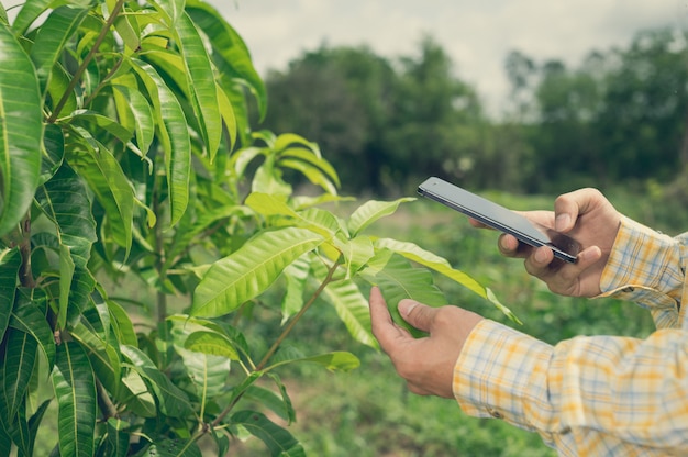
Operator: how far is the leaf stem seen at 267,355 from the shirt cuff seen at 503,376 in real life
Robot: about 22.2 centimeters
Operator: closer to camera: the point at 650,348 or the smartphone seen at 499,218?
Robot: the point at 650,348
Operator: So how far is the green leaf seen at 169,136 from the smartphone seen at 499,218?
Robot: about 29.4 centimeters
